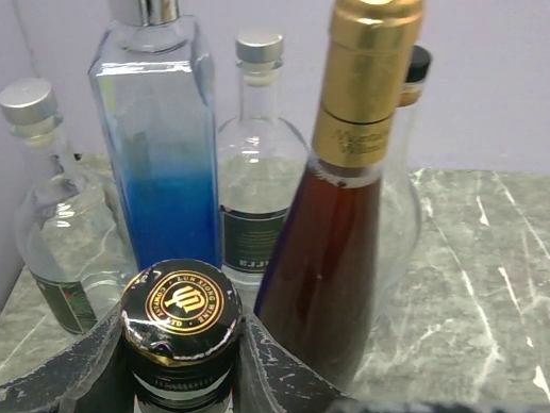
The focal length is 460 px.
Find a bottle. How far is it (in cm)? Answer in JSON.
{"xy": [151, 69], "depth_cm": 21.9}
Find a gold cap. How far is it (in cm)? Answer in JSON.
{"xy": [373, 29], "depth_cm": 14.4}
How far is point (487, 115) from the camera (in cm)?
52.4
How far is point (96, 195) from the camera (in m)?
0.336
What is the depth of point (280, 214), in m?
0.387
